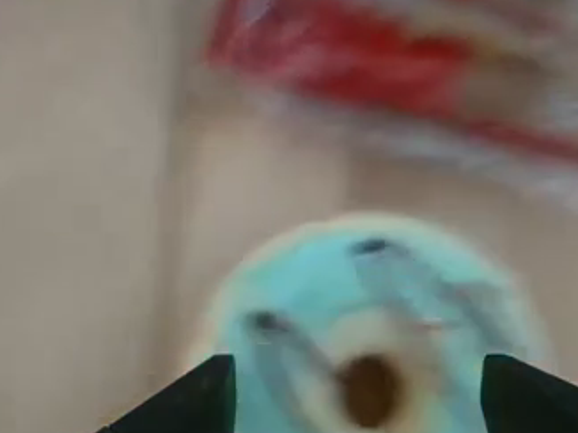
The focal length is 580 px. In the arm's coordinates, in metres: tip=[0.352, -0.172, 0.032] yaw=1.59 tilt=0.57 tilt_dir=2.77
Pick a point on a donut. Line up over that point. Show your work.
Donut: pixel (364, 391)
Spot straight below the gripper: (339, 375)
Offset right in the picture ≈ 0.006 m
Offset up in the picture ≈ -0.003 m
Picture right, in the arm's axes = (cos(yaw), sin(yaw)) = (cos(1.59), sin(1.59)) = (-0.019, 1.000)
Picture up, in the arm's axes = (-sin(yaw), cos(yaw)) = (-1.000, -0.019)
Move = offset right · picture right + offset up · picture up = 0.006 · (-0.019, 1.000) + (-0.003) · (-1.000, -0.019) = (0.003, 0.006) m
New position = tip + move = (0.352, -0.172) + (0.003, 0.006) = (0.355, -0.166) m
Distance to move = √(0.003² + 0.006²) = 0.007 m
Lined up to begin with (within 0.02 m)? 0.007 < 0.02, so yes
